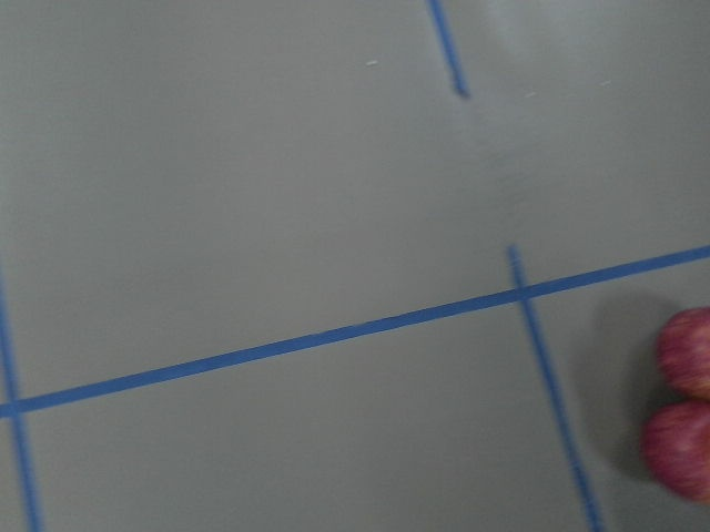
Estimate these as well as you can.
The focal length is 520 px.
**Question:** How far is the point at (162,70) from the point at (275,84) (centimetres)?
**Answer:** The point at (162,70) and the point at (275,84) are 9.4 centimetres apart.

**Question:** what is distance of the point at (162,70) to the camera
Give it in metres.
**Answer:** The camera sees the point at (162,70) at a depth of 0.426 metres.

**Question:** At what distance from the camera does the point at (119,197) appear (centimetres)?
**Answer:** The camera sees the point at (119,197) at a depth of 40.9 centimetres.

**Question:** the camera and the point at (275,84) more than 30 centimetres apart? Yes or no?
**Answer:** Yes.

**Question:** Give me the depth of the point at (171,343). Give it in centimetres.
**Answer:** The point at (171,343) has a depth from the camera of 39.5 centimetres.

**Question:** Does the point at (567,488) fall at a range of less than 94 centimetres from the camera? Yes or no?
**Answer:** Yes.

